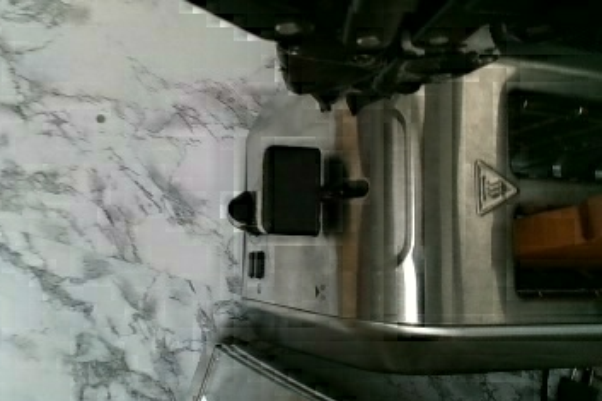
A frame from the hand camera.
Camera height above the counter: 36 cm
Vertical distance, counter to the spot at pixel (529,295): 19 cm
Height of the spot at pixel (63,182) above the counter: 0 cm
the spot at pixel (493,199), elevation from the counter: 19 cm
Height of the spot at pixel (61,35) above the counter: 0 cm
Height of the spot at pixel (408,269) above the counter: 17 cm
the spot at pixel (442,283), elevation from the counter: 18 cm
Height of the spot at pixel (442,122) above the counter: 18 cm
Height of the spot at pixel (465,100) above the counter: 18 cm
